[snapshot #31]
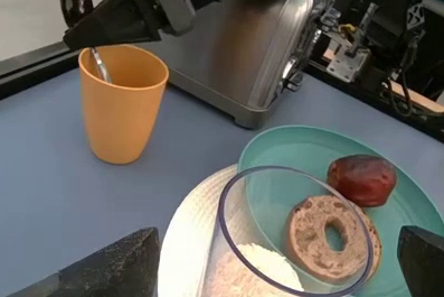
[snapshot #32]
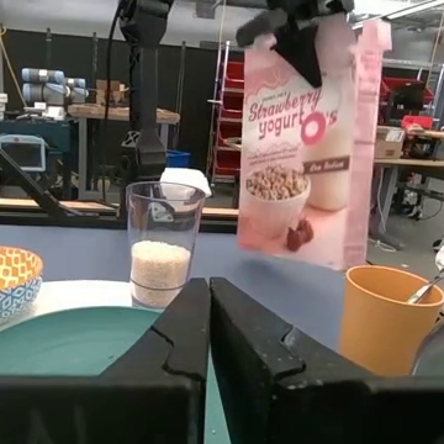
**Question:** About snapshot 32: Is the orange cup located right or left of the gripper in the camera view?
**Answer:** right

